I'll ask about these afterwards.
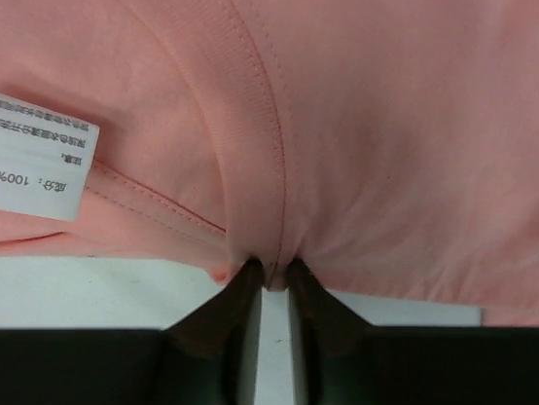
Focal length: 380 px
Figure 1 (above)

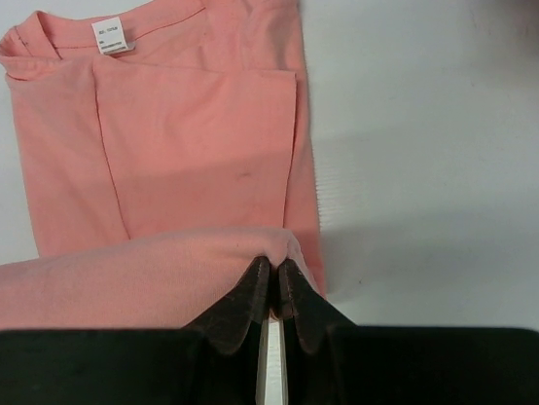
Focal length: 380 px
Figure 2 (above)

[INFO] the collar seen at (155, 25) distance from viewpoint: 32 cm
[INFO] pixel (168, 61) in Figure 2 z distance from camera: 32 cm
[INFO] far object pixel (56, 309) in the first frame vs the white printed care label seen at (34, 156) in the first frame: pixel (56, 309) in the first frame
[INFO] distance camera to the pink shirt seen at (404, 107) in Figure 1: 11 cm
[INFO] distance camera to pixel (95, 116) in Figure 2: 31 cm
